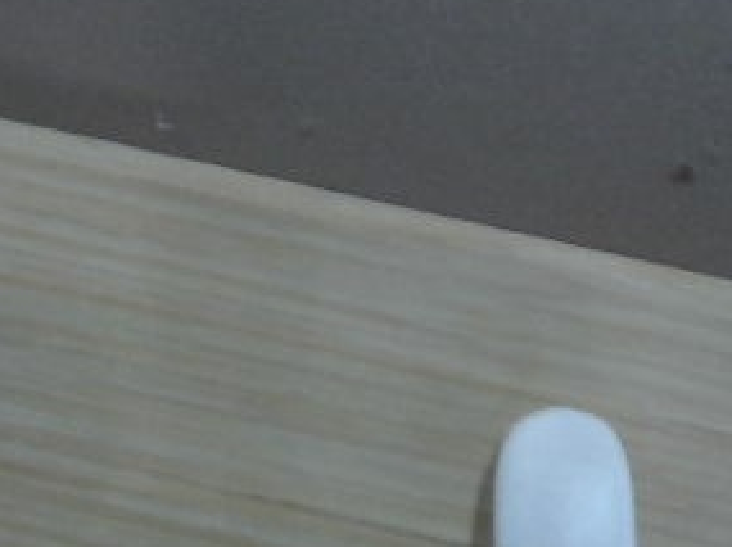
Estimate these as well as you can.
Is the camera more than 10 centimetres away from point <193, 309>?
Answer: yes
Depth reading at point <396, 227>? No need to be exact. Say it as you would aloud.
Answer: sixteen centimetres
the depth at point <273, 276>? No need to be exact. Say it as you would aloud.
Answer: sixteen centimetres
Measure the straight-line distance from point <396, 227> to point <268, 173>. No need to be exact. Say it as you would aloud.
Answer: three centimetres
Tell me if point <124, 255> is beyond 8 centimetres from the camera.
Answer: yes
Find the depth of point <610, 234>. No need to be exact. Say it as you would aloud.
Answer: seventeen centimetres
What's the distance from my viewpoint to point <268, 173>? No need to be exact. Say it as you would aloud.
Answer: seventeen centimetres
